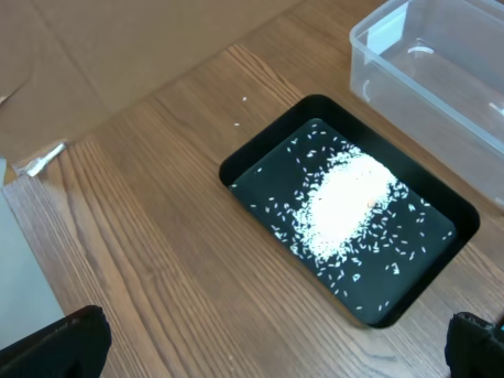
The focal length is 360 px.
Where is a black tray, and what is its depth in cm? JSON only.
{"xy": [381, 287], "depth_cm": 40.6}
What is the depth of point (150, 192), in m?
0.481
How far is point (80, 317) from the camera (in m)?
0.084
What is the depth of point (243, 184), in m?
0.474
